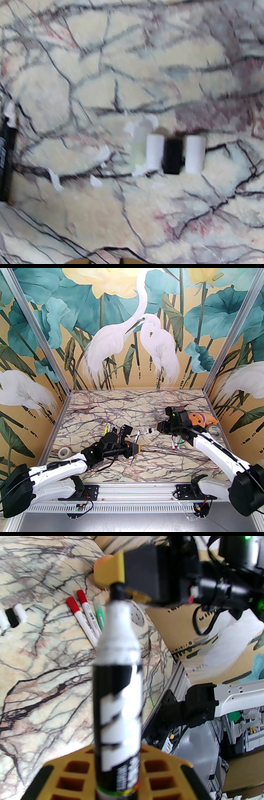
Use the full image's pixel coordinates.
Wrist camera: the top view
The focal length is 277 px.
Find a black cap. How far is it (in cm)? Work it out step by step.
Pixel: (173, 155)
Edge pixels: (172, 174), (173, 138)
Span in the image = sqrt((173 - 172)^2 + (174 - 138)^2) = 36 px
Actual span: about 3.1 cm
Depth = focal length * actual span / span in the image = 277 * 3.1 / 36 = 23.9 cm
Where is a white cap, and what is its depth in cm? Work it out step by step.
Pixel: (154, 152)
Edge pixels: (153, 170), (156, 133)
Span in the image = sqrt((156 - 153)^2 + (170 - 133)^2) = 37 px
Actual span: about 3.2 cm
Depth = focal length * actual span / span in the image = 277 * 3.2 / 37 = 24.0 cm
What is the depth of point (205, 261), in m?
0.199
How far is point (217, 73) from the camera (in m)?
0.233
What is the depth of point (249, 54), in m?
0.218
